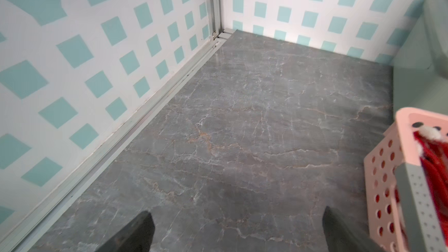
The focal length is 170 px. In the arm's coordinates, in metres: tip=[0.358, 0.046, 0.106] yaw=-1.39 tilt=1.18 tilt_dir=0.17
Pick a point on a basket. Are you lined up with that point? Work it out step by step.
Basket: at (383, 178)
Spot straight below the gripper: (235, 248)
Error right in the image ≈ 0.147 m
Error up in the image ≈ 0.049 m
Image right, in the arm's axes = (cos(yaw), sin(yaw)) = (cos(-1.39), sin(-1.39)) = (0.180, -0.984)
Image up, in the arm's axes = (-sin(yaw), cos(yaw)) = (0.984, 0.180)
Move = error right × image right + error up × image up = 0.147 × (0.180, -0.984) + 0.049 × (0.984, 0.180) = (0.075, -0.136) m
New position = tip + move = (0.358, 0.046) + (0.075, -0.136) = (0.433, -0.090) m
Length of the move = √(0.075² + (-0.136)²) = 0.155 m
Lined up (within 0.02 m)? 0.155 ≥ 0.02, so no
